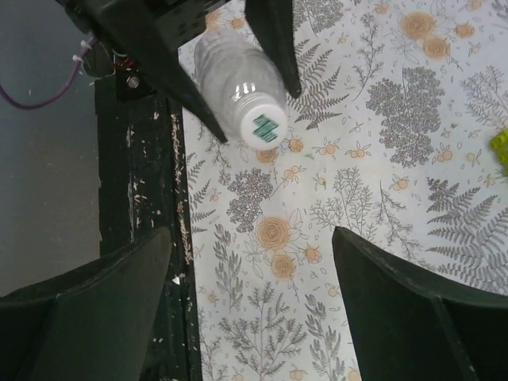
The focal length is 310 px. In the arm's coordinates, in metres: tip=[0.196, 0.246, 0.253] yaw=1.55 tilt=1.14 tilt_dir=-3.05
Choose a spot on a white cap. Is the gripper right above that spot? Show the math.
White cap: at (259, 118)
Where the gripper would land: (300, 258)
Offset right in the image ~ 0.002 m
Offset up in the image ~ 0.067 m
Image right, in the arm's axes = (cos(yaw), sin(yaw)) = (cos(1.55), sin(1.55)) = (0.021, 1.000)
Image up, in the arm's axes = (-sin(yaw), cos(yaw)) = (-1.000, 0.021)
Move = offset right * image right + offset up * image up = 0.002 * (0.021, 1.000) + 0.067 * (-1.000, 0.021) = (-0.067, 0.003) m
New position = tip + move = (0.196, 0.246) + (-0.067, 0.003) = (0.129, 0.249) m
Length of the move = sqrt((-0.067)**2 + 0.003**2) = 0.067 m
Lined up (within 0.02 m)? 0.067 >= 0.02, so no
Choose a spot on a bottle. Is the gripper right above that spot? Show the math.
Bottle: at (240, 83)
Where the gripper would land: (300, 258)
Offset right in the image ~ -0.014 m
Offset up in the image ~ 0.100 m
Image right, in the arm's axes = (cos(yaw), sin(yaw)) = (cos(1.55), sin(1.55)) = (0.021, 1.000)
Image up, in the arm's axes = (-sin(yaw), cos(yaw)) = (-1.000, 0.021)
Move = offset right * image right + offset up * image up = -0.014 * (0.021, 1.000) + 0.100 * (-1.000, 0.021) = (-0.100, -0.012) m
New position = tip + move = (0.196, 0.246) + (-0.100, -0.012) = (0.096, 0.234) m
Length of the move = sqrt((-0.100)**2 + (-0.012)**2) = 0.101 m
Lined up (within 0.02 m)? 0.101 >= 0.02, so no
